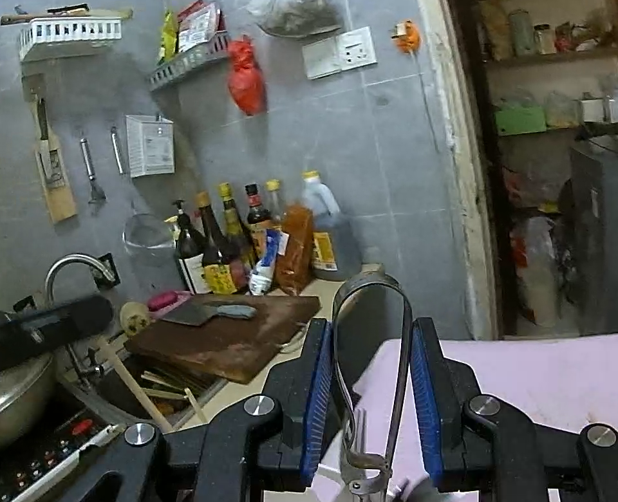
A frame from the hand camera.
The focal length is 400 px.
Could you tell me how far apart point 170,147 and point 535,360 really are?
Answer:
Around 95.2 centimetres, point to point.
what depth is point 131,325 at
Answer:
Looks like 85.8 centimetres.
Need to know if point 170,147 is further from the camera than point 540,93. Return a boolean.
Answer:
False
Need the camera-distance difference: point 535,360 minus point 467,380.
Answer:
Estimated 36.6 centimetres.
distance from camera to point 167,5?
Answer:
Maybe 99.4 centimetres.
Quick one: depth of point 135,39?
Answer:
Maybe 93.6 centimetres.
Calculate the distance from point 135,39 to point 167,5.
Answer:
Estimated: 17.2 centimetres.
